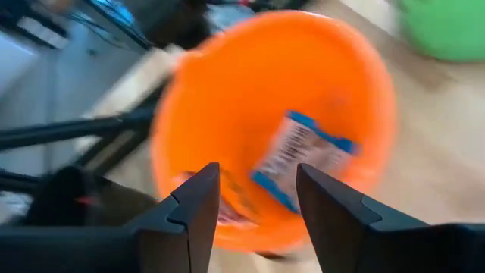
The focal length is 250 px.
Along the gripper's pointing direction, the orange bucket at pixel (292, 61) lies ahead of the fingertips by 11.5 cm.
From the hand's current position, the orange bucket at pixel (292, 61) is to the right.
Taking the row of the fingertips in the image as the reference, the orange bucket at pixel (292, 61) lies above it.
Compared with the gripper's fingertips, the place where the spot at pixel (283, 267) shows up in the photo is lower.
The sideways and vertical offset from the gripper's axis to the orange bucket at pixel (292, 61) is 3.1 cm right and 4.1 cm up.
